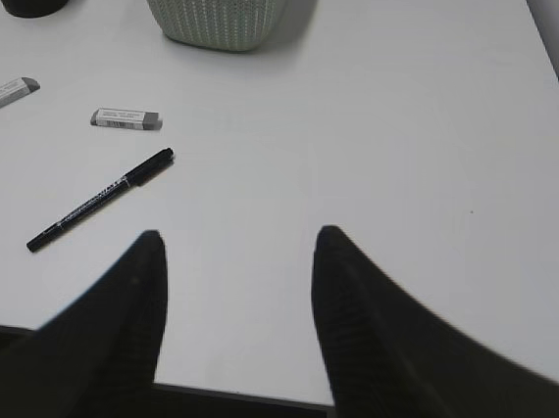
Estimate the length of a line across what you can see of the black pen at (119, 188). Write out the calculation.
Real span ≈ 13.5 cm
Opposite edges: (28, 249), (173, 153)
Span in pixels = sqrt((173 - 28)^2 + (249 - 153)^2) = 174 px
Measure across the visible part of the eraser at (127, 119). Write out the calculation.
Real span ≈ 6.1 cm
Opposite edges: (93, 116), (158, 122)
Span in pixels = sqrt((158 - 93)^2 + (122 - 116)^2) = 65 px
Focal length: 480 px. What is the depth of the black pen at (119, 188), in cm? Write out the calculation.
Depth = focal length * real span / span in pixels = 480 * 13.5 / 174 = 37.2 cm
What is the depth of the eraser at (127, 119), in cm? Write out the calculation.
Depth = focal length * real span / span in pixels = 480 * 6.1 / 65 = 45.0 cm
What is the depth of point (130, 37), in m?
0.529
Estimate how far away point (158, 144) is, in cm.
43.6
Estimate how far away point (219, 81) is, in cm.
48.5
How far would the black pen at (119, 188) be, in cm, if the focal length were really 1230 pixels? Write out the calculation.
Depth = focal length * real span / span in pixels = 1230 * 13.5 / 174 = 95.4 cm
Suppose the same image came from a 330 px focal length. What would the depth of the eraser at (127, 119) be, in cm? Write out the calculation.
Depth = focal length * real span / span in pixels = 330 * 6.1 / 65 = 31.0 cm
